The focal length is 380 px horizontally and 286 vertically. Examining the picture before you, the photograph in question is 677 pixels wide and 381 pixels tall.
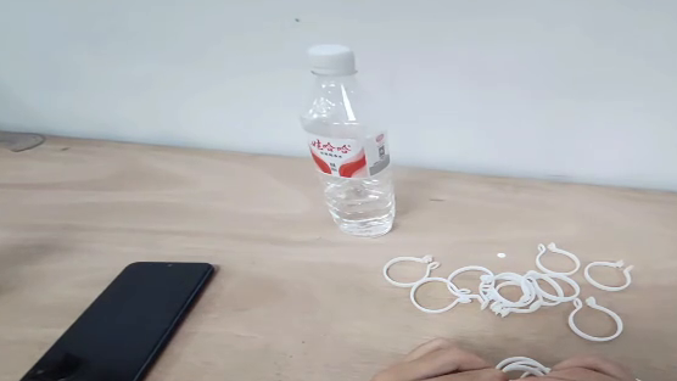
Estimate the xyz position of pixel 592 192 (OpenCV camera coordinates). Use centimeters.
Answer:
(33.7, -0.5, 45.0)

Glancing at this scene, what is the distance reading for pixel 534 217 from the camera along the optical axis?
1.364ft

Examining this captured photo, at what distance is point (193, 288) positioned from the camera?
1.221 feet

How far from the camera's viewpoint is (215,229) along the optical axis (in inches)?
18.87

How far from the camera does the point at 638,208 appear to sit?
0.41 m

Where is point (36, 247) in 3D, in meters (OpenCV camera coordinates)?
(-0.291, 0.085, 0.481)

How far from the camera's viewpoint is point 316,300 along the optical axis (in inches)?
13.50

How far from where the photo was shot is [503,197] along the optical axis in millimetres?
462

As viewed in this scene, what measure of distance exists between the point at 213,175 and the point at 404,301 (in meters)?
0.38

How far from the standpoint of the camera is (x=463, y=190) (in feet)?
1.60

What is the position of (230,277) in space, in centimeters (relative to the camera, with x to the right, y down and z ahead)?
(-9.9, 11.2, 39.2)

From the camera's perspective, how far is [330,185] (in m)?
0.41

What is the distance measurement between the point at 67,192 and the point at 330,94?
40.7 cm

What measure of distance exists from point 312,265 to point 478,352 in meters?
0.20

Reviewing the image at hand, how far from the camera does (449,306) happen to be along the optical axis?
0.31 metres
